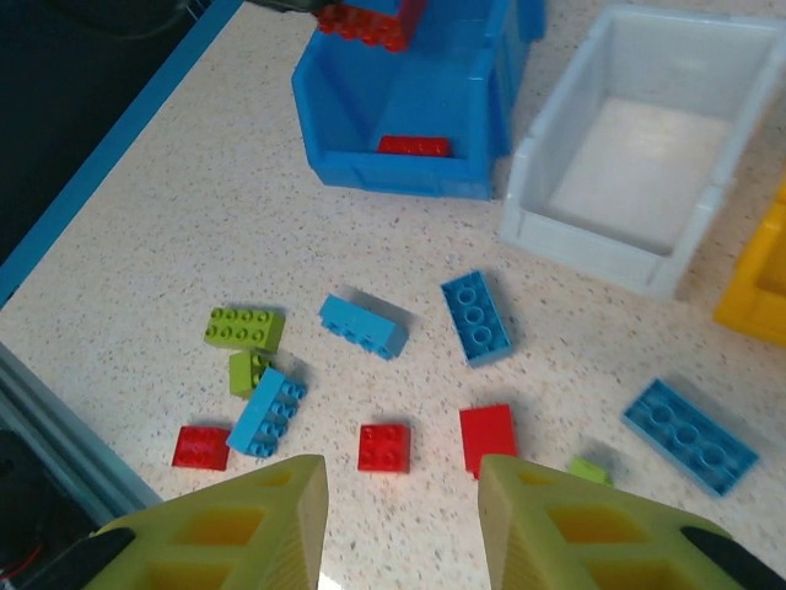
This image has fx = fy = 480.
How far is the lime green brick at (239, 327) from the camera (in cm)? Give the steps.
Actual size ≈ 6.5 cm
Opposite edges: (208, 324), (281, 333)
Size in the image = √((281 - 208)² + (333 - 324)²) = 74 px
Depth = focal length · actual size / size in the image = 480 · 6.5 / 74 = 42.2 cm
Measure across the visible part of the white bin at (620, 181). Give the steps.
Actual size ≈ 12.2 cm
Opposite edges: (557, 87), (732, 174)
Size in the image = √((732 - 557)² + (174 - 87)²) = 195 px
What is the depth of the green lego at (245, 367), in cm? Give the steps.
Actual size ≈ 3.5 cm
Opposite edges: (230, 391), (256, 352)
Size in the image = √((256 - 230)² + (391 - 352)²) = 47 px
Depth = focal length · actual size / size in the image = 480 · 3.5 / 47 = 35.7 cm
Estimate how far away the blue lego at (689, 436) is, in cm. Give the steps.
Actual size ≈ 3.3 cm
Opposite edges: (670, 461), (706, 417)
Size in the image = √((706 - 670)² + (461 - 417)²) = 57 px
Depth = focal length · actual size / size in the image = 480 · 3.3 / 57 = 27.8 cm
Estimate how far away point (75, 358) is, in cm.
47.7
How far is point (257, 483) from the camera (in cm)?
7.7
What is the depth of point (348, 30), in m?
0.284
